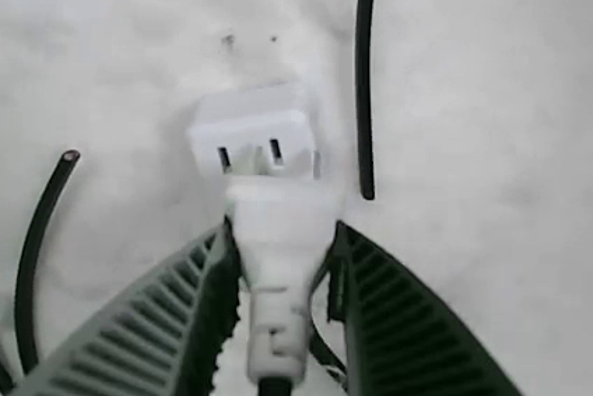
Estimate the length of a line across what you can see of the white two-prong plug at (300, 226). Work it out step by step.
True size ≈ 2.1 cm
Edges: (236, 244), (339, 217)
Size in pixels = √((339 − 236)² + (244 − 217)²) = 106 px
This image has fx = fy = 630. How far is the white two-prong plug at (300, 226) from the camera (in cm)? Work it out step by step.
Depth = focal length × true size ÷ size in pixels = 630 × 2.1 ÷ 106 = 12.5 cm
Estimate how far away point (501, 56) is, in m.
0.167
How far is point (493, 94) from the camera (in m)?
0.171
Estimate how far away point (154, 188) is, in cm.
18.2
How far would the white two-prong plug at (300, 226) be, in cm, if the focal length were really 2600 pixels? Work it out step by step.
Depth = focal length × true size ÷ size in pixels = 2600 × 2.1 ÷ 106 = 51.5 cm
